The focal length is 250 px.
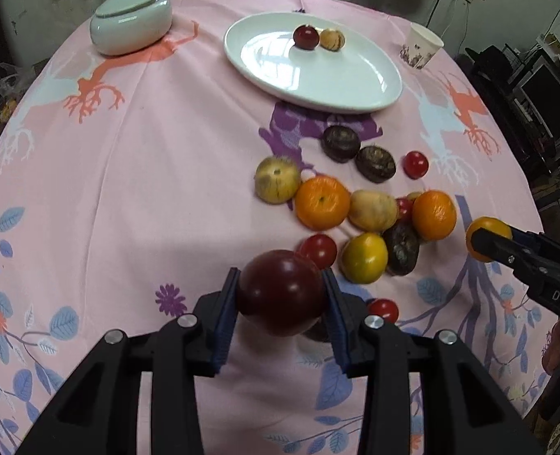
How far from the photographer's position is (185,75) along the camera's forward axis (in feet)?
0.824

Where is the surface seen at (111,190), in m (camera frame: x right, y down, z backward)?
(-0.155, -0.031, -0.194)

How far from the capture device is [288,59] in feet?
0.969

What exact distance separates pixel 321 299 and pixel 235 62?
259 millimetres

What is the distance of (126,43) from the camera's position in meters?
0.238

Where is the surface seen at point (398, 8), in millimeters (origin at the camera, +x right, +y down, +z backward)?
(541, -971, -713)

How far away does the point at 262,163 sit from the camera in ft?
0.685

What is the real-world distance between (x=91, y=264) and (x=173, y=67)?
0.827 feet

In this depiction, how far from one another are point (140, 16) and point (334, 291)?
399mm

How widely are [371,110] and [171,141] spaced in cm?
21.9

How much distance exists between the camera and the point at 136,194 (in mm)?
199

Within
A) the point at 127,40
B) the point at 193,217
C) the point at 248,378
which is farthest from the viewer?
the point at 127,40

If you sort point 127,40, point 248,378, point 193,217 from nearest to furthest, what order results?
point 248,378 < point 193,217 < point 127,40

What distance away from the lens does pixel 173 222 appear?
0.199 m

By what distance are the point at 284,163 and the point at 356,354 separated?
167 millimetres

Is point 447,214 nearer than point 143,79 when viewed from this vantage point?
Yes

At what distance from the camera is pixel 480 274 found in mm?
241

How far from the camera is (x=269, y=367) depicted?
0.570ft

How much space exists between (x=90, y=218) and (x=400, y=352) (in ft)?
0.792

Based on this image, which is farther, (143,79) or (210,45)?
(210,45)

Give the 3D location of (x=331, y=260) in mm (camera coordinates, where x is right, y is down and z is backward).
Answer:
(40, 26, -195)

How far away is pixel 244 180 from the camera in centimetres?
22.4

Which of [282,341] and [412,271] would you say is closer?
[282,341]
